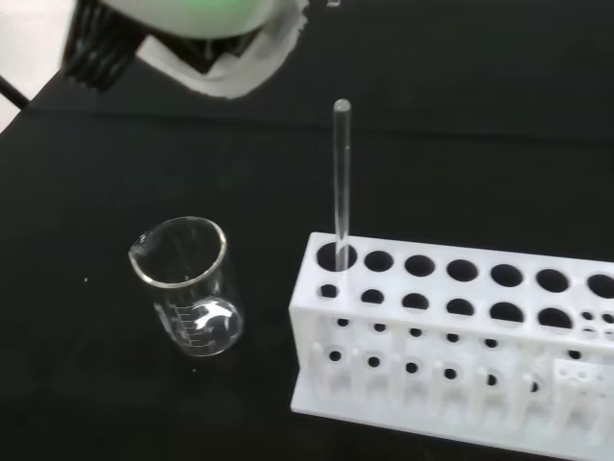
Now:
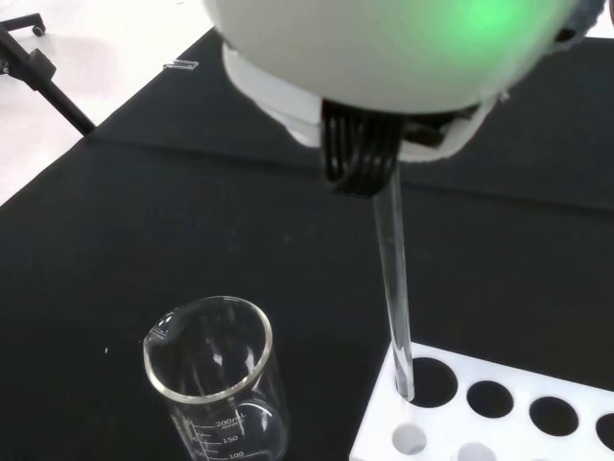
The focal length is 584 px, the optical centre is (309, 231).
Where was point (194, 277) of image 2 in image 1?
[147, 217]
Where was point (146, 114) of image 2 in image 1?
[76, 85]
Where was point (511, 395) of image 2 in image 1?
[394, 257]
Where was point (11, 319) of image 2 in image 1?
out of view
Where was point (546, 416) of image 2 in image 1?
[416, 267]
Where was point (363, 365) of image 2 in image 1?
[293, 266]
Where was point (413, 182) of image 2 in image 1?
[319, 127]
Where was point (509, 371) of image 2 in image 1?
[392, 242]
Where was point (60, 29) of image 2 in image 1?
out of view
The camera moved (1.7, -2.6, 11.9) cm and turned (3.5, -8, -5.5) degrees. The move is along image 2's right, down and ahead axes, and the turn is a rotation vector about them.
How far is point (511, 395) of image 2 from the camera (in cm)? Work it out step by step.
Match in image 1: (394, 257)
Lens distortion: small
With the camera's turn undone = (394, 257) rotated by (-3.5, 8, 5.5) degrees = (475, 307)
Shift in y = 307 − 395 = -88 px
Pixels from centre = 307 − 231 = 76 px
Depth = (focal length × move down − pixels from centre × move ahead) / shift = (584 × (-2.6) − 76 × 11.9) / (-88) = (-1518.4 − 904.4) / (-88) = -2422.8 / (-88) = 27.5 cm
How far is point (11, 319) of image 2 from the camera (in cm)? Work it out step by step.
Match in image 1: out of view, so can't triangulate
Depth by eye ≈ 47.2 cm
